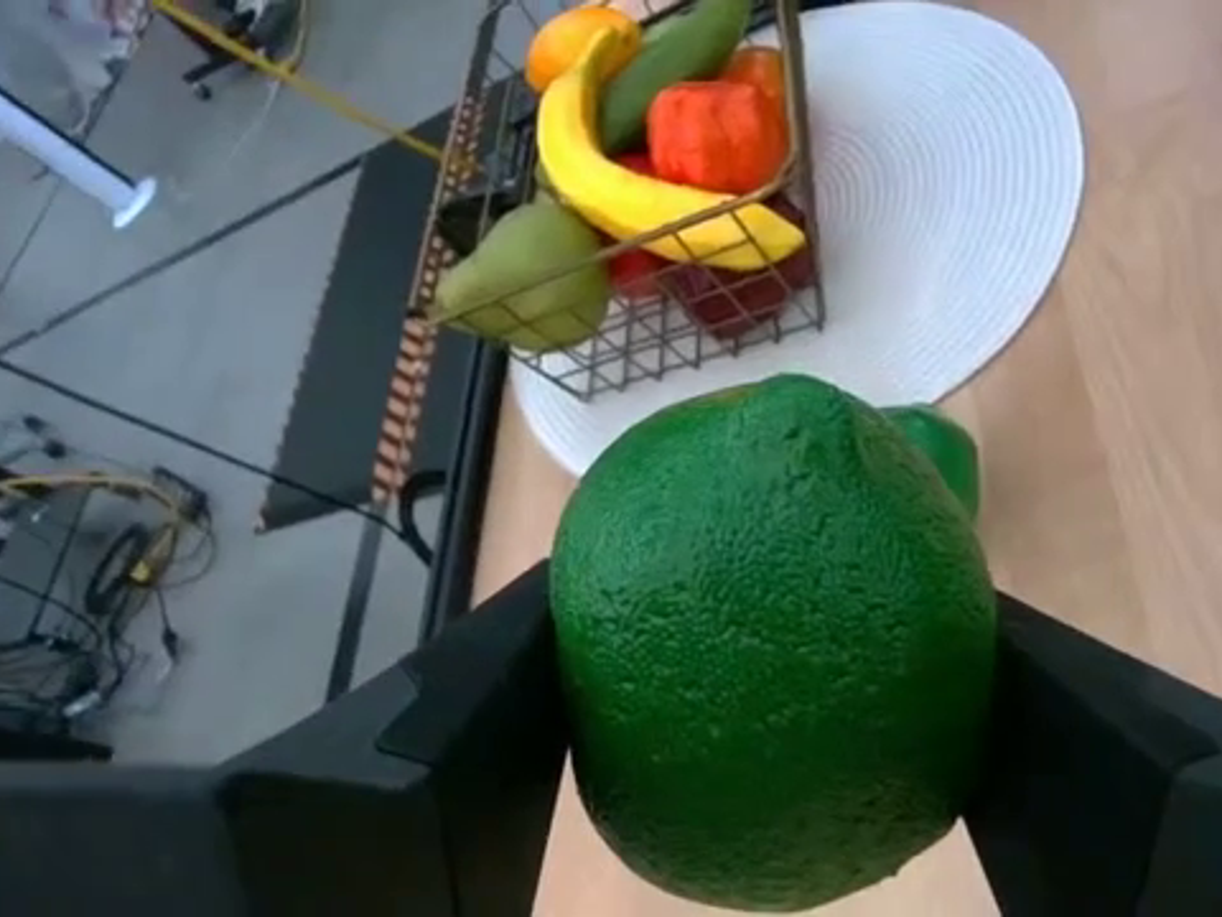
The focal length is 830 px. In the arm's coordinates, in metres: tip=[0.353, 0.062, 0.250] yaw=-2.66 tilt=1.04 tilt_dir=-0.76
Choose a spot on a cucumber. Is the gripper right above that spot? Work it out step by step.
Cucumber: pixel (688, 52)
Going straight down, the gripper lands at: (744, 610)
Offset right in the picture ≈ -0.072 m
Offset up in the picture ≈ 0.409 m
Picture right, in the arm's axes = (cos(yaw), sin(yaw)) = (cos(-2.66), sin(-2.66)) = (-0.886, -0.463)
Picture up, in the arm's axes = (-sin(yaw), cos(yaw)) = (0.463, -0.886)
Move = offset right * picture right + offset up * picture up = -0.072 * (-0.886, -0.463) + 0.409 * (0.463, -0.886) = (0.253, -0.329) m
Goal = tip + move = (0.353, 0.062) + (0.253, -0.329) = (0.606, -0.267) m
Distance to move = sqrt(0.253^2 + (-0.329)^2) = 0.415 m
Lined up (within 0.02 m)? 0.415 >= 0.02, so no
